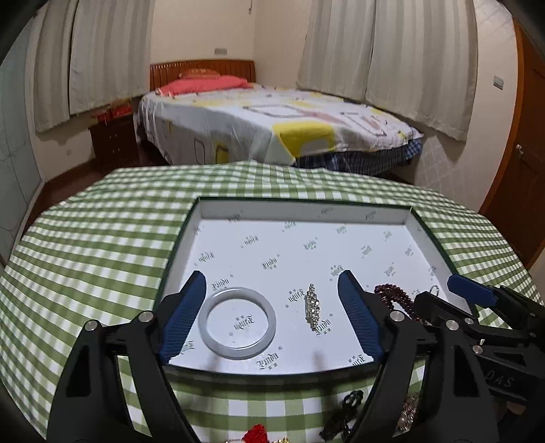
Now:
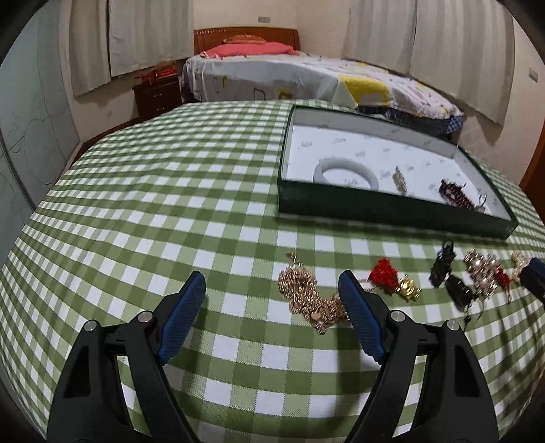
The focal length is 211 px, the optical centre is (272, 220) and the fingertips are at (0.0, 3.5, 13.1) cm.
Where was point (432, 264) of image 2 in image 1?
[328, 417]
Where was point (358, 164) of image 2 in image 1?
[256, 293]
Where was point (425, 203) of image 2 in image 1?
[317, 374]
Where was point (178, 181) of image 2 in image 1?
[94, 288]
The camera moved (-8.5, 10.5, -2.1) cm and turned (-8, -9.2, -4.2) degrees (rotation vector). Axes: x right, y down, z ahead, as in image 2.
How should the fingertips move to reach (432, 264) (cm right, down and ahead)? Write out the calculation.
Same point in image 1: (328, 417)
Lens distortion: too large to triangulate
Estimated depth ≈ 13.8 cm
Right of the camera ≈ 13.6 cm
Down from the camera ≈ 3.8 cm
Offset = (right, down, depth) - fingertips = (13.6, 3.8, 13.8) - (0.0, 3.5, 13.1) = (13.6, 0.3, 0.7) cm
Between the fingers? no
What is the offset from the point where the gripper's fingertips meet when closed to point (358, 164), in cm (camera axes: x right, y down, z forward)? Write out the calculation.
Same point in image 1: (256, 293)
Lens distortion: too large to triangulate
Estimated depth ≈ 21.8 cm
Right of the camera ≈ 9.7 cm
Down from the camera ≈ -6.3 cm
Offset = (right, down, depth) - fingertips = (9.7, -6.3, 21.8) - (0.0, 3.5, 13.1) = (9.7, -9.8, 8.7) cm
Between the fingers? no
